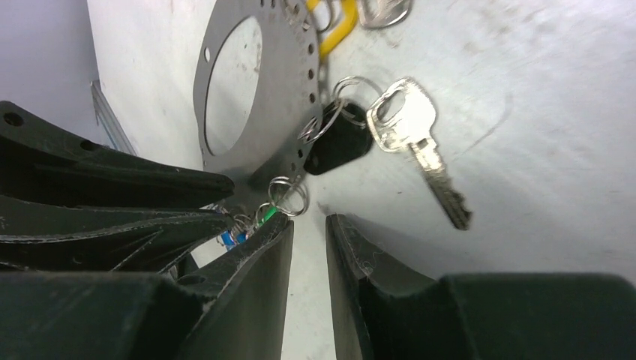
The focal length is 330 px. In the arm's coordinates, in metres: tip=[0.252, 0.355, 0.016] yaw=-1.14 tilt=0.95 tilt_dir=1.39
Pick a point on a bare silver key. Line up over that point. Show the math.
Bare silver key: pixel (403, 133)
Where the gripper would land: (327, 211)
Gap right in the picture ~ 0.038 m
Gap up in the picture ~ 0.046 m
Picture right, in the arm's axes = (cos(yaw), sin(yaw)) = (cos(-1.14), sin(-1.14)) = (0.418, -0.909)
Picture up, in the arm's axes = (-sin(yaw), cos(yaw)) = (0.909, 0.418)
Move = gap right * picture right + gap up * picture up = 0.038 * (0.418, -0.909) + 0.046 * (0.909, 0.418) = (0.058, -0.015) m
New position = tip + move = (0.252, 0.355) + (0.058, -0.015) = (0.310, 0.340) m
Distance to move = sqrt(0.058**2 + (-0.015)**2) = 0.060 m
Lined up before the move (within 0.02 m)? 0.060 >= 0.02, so no
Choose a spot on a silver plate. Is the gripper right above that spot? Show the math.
Silver plate: pixel (268, 153)
Where the gripper would land: (327, 211)
Gap right in the picture ~ -0.045 m
Gap up in the picture ~ 0.020 m
Picture right, in the arm's axes = (cos(yaw), sin(yaw)) = (cos(-1.14), sin(-1.14)) = (0.418, -0.909)
Picture up, in the arm's axes = (-sin(yaw), cos(yaw)) = (0.909, 0.418)
Move = gap right * picture right + gap up * picture up = -0.045 * (0.418, -0.909) + 0.020 * (0.909, 0.418) = (-0.001, 0.049) m
New position = tip + move = (0.252, 0.355) + (-0.001, 0.049) = (0.251, 0.404) m
Distance to move = sqrt((-0.001)**2 + 0.049**2) = 0.049 m
Lined up (within 0.02 m)? 0.049 >= 0.02, so no
